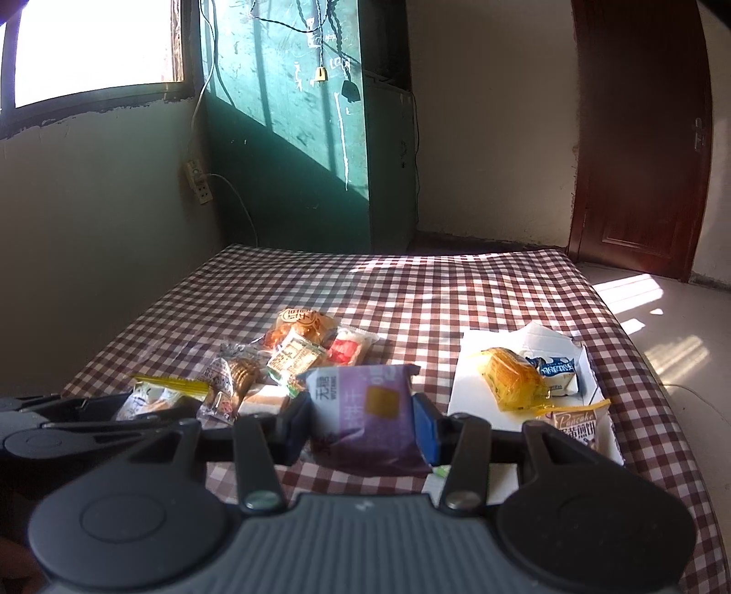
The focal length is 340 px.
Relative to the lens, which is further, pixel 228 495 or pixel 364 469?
pixel 228 495

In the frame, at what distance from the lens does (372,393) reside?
133 mm

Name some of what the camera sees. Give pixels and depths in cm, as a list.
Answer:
- pancake packet (578, 427): 24.7 cm
- blue-white packet (555, 372): 34.2 cm
- green cabinet (296, 159): 95.0 cm
- purple snack packet (366, 416): 12.6 cm
- orange cake packet (512, 379): 32.7 cm
- white sheet (474, 379): 39.0 cm

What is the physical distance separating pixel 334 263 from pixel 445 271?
0.760ft

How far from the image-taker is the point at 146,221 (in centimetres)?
83.5

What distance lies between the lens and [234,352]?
40.4 centimetres

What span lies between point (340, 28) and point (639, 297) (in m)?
1.703

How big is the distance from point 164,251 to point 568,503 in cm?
113.0

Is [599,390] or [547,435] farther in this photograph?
[599,390]

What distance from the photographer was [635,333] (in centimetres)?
107.5

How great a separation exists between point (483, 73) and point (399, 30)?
1.464 ft

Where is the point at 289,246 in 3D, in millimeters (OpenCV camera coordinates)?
(-261, -251, 1136)

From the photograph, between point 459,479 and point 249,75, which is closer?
point 459,479

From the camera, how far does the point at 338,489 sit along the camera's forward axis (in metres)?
0.278

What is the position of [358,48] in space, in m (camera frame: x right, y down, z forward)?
(-0.019, -0.735, 0.707)

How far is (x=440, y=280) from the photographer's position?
61.0 centimetres

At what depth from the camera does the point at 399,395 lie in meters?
0.133

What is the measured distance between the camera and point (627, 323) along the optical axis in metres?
1.134
